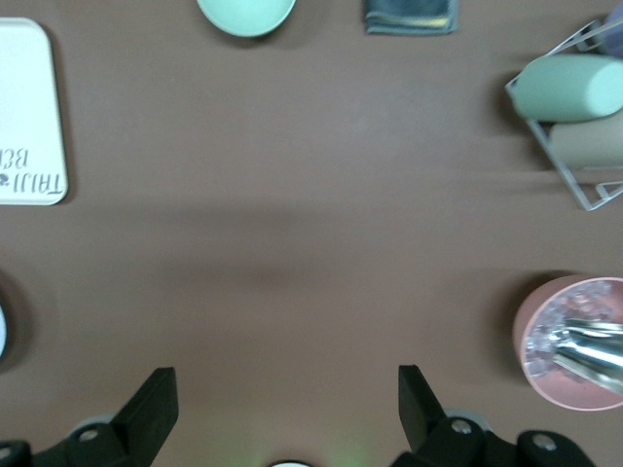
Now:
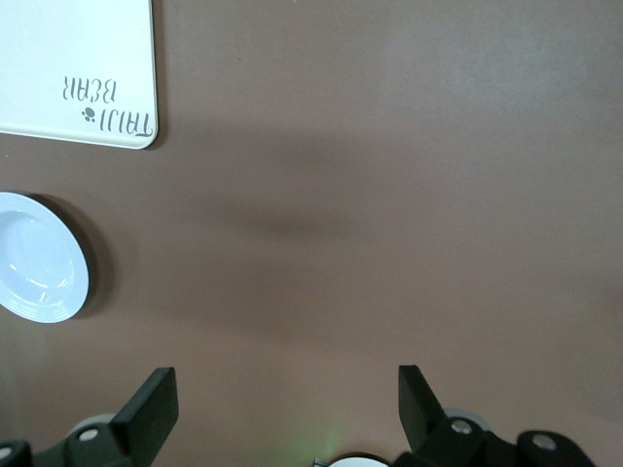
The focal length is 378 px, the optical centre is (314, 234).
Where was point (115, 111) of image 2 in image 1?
[27, 174]
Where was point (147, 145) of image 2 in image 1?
[58, 200]
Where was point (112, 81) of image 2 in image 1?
[24, 149]
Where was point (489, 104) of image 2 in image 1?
[329, 143]
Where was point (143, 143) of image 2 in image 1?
[54, 199]
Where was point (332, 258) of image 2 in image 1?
[230, 279]
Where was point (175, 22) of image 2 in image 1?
[78, 100]
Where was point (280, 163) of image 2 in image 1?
[177, 205]
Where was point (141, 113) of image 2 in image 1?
[52, 174]
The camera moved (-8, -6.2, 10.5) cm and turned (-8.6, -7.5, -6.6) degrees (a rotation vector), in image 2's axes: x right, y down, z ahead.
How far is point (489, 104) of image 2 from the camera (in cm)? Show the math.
In image 1: (329, 143)
Lens distortion: small
With the camera's turn undone = (329, 143) rotated by (8.6, 7.5, 6.6) degrees = (396, 84)
Shift in x = 396 - 489 = -93 px
Pixels from centre = 396 - 314 = 82 px
Depth = (focal length * move right - pixels from centre * move ahead) / shift = (378 * (-8) - 82 * 10.5) / (-93) = (-3024 - 861) / (-93) = -3885 / (-93) = 41.8 cm
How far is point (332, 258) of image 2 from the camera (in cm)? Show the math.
In image 1: (230, 279)
Lens distortion: small
With the camera's turn undone = (230, 279) rotated by (8.6, 7.5, 6.6) degrees = (280, 215)
Shift in x = 280 - 332 = -52 px
Pixels from centre = 280 - 314 = -34 px
Depth = (focal length * move right - pixels from centre * move ahead) / shift = (378 * (-8) - (-34) * 10.5) / (-52) = (-3024 - (-357)) / (-52) = -2667 / (-52) = 51.3 cm
